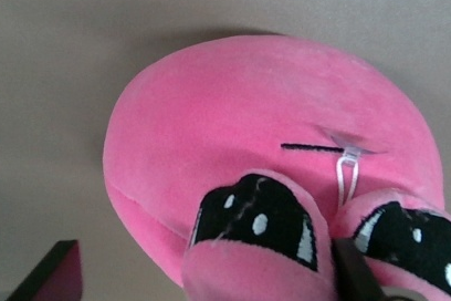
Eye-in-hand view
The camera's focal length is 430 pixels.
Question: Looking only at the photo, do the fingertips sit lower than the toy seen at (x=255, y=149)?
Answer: Yes

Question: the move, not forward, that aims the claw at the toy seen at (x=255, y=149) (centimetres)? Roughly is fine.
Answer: Right by 2 cm; up by 3 cm

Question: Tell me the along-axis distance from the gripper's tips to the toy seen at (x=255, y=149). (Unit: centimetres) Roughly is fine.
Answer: ~3 cm

